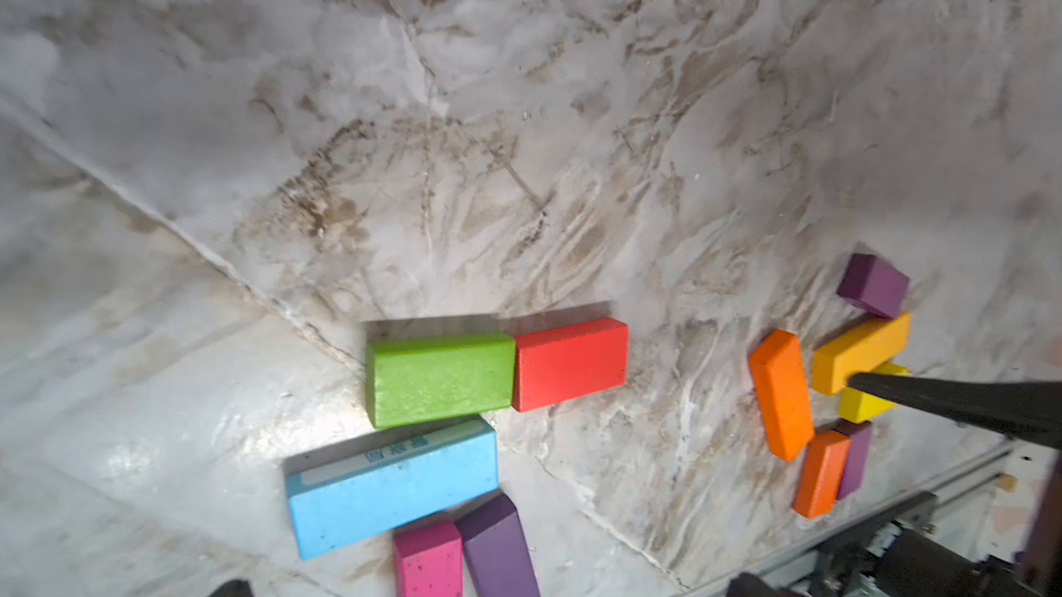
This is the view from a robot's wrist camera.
Prompt: In the real world, how wide is the blue block at x=352, y=499?
A. 15 cm
B. 9 cm
C. 3 cm
D. 5 cm
Response: C. 3 cm

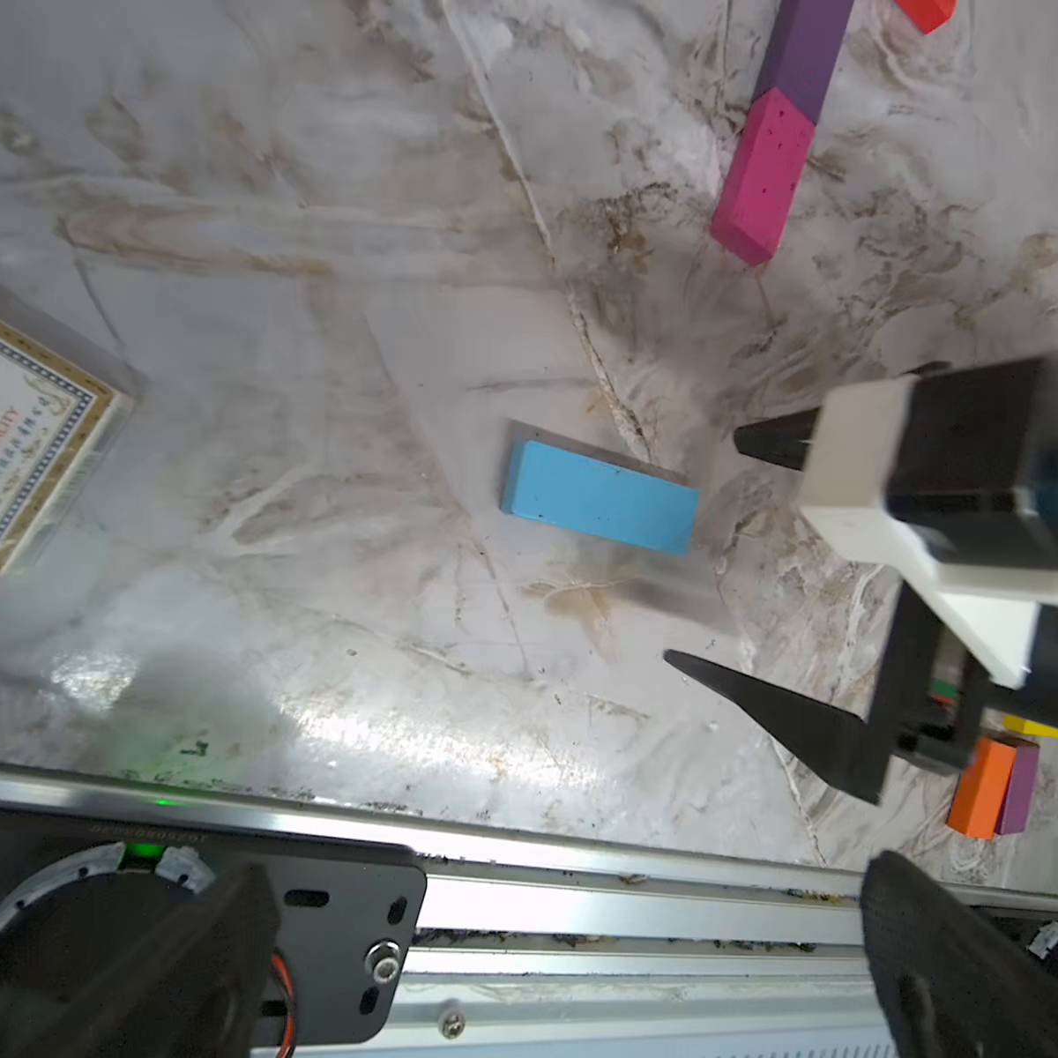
Prompt: In the real world, how wide is the pink block at x=769, y=160?
A. 3 cm
B. 2 cm
Response: A. 3 cm

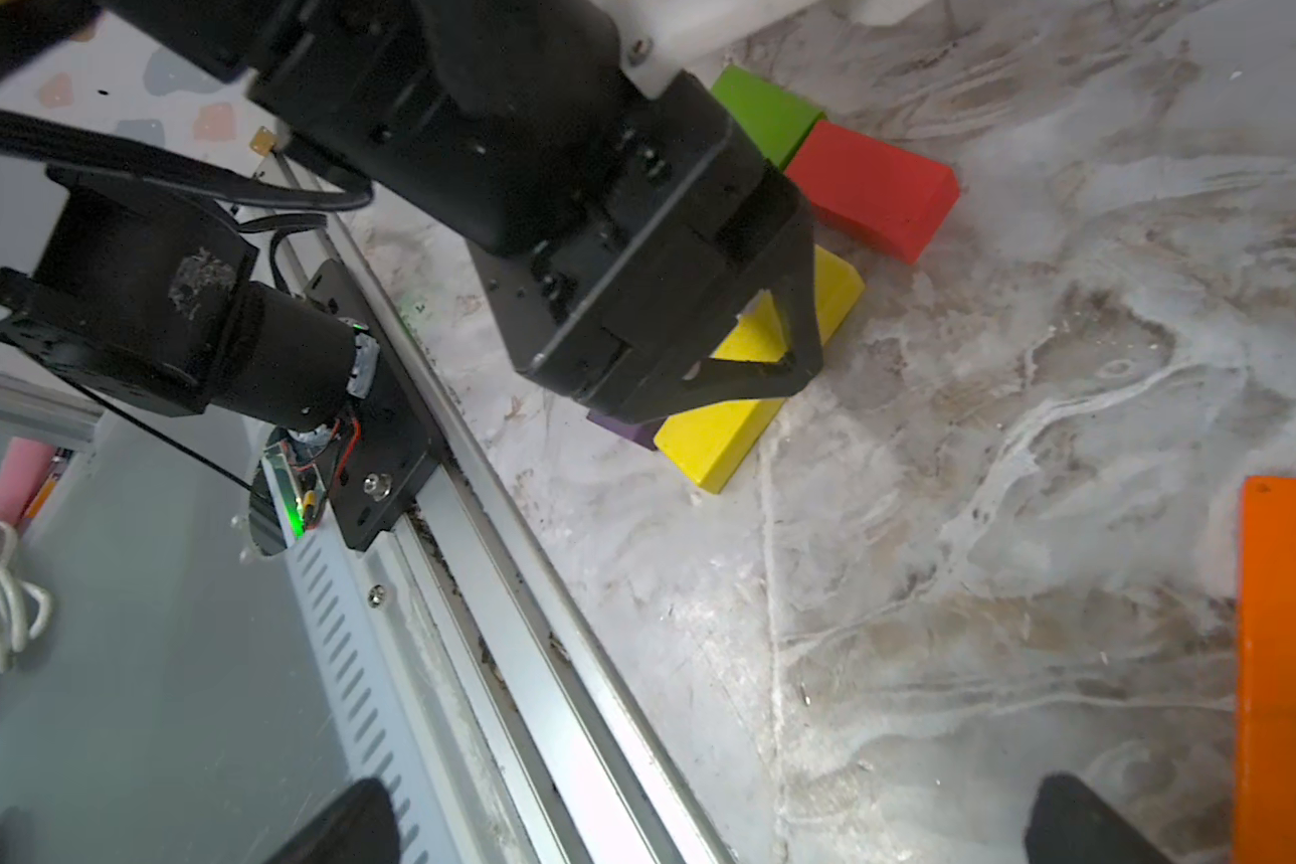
Prompt: In the real world, how wide is the red block at x=882, y=190?
A. 3 cm
B. 5 cm
Response: A. 3 cm

